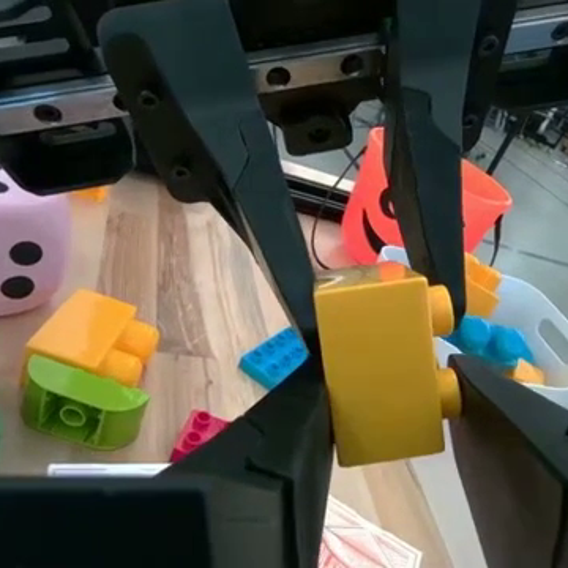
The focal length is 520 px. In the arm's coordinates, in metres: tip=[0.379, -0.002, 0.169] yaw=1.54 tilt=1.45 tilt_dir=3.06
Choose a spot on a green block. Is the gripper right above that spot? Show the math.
Green block: pixel (79, 407)
Spot straight below the gripper: (394, 373)
Error right in the image ≈ -0.094 m
Error up in the image ≈ 0.114 m (measured in the arm's xy plane; from this camera angle, the point appears below the landing spot)
Image right, in the arm's axes = (cos(yaw), sin(yaw)) = (cos(1.54), sin(1.54)) = (0.031, 1.000)
Image up, in the arm's axes = (-sin(yaw), cos(yaw)) = (-1.000, 0.031)
Move = error right × image right + error up × image up = -0.094 × (0.031, 1.000) + 0.114 × (-1.000, 0.031) = (-0.117, -0.090) m
New position = tip + move = (0.379, -0.002) + (-0.117, -0.090) = (0.262, -0.092) m
Length of the move = √((-0.117)² + (-0.090)²) = 0.148 m
Lined up (within 0.02 m)? 0.148 ≥ 0.02, so no
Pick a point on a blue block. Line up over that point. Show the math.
Blue block: pixel (269, 363)
Spot straight below the gripper: (394, 373)
Error right in the image ≈ -0.001 m
Error up in the image ≈ 0.213 m
Image right, in the arm's axes = (cos(yaw), sin(yaw)) = (cos(1.54), sin(1.54)) = (0.031, 1.000)
Image up, in the arm's axes = (-sin(yaw), cos(yaw)) = (-1.000, 0.031)
Move = error right × image right + error up × image up = -0.001 × (0.031, 1.000) + 0.213 × (-1.000, 0.031) = (-0.213, 0.006) m
New position = tip + move = (0.379, -0.002) + (-0.213, 0.006) = (0.166, 0.004) m
Length of the move = √((-0.213)² + 0.006²) = 0.213 m
Lined up before the move (within 0.02 m)? 0.213 ≥ 0.02, so no
